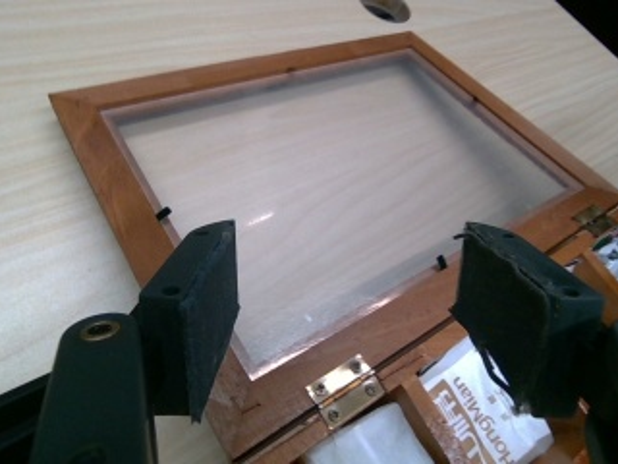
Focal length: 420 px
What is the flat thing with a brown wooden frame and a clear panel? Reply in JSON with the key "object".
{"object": "box lid"}
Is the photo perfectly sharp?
No, it looks somewhat soft and grainy.
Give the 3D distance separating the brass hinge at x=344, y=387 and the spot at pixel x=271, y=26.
26.6 cm
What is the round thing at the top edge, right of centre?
It is a round hole in the table top.
